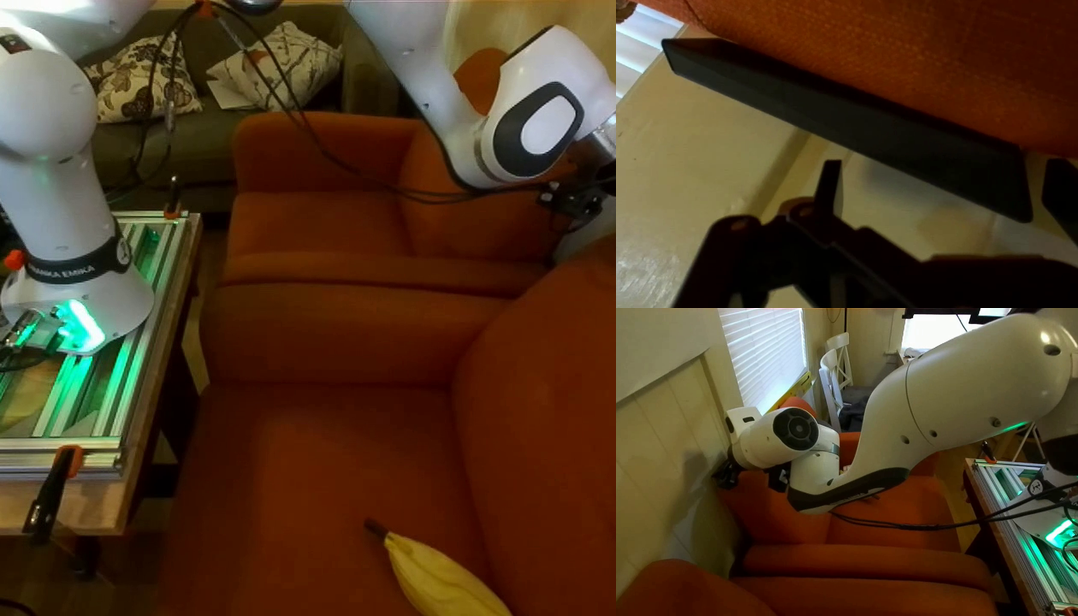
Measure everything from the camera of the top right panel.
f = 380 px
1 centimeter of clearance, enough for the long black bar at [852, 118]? No
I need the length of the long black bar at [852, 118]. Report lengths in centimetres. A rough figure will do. 17 centimeters
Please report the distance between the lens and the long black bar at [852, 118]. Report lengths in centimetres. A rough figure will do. 16 centimeters
